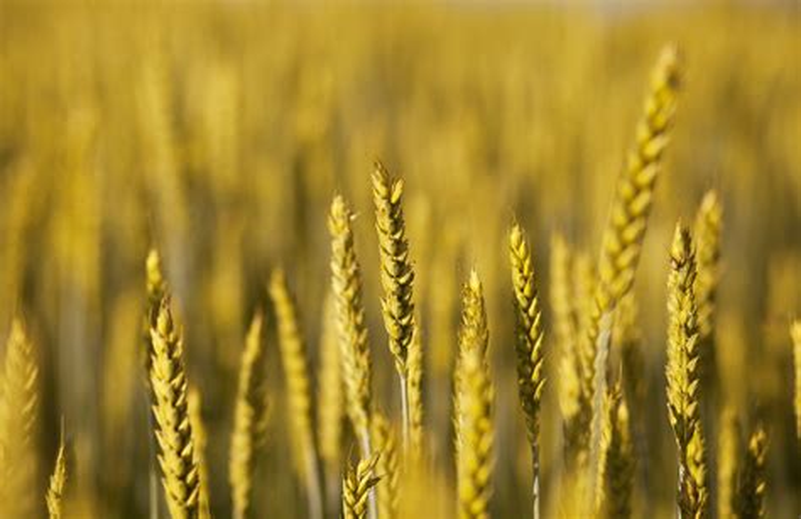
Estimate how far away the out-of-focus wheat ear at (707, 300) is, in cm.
104.9
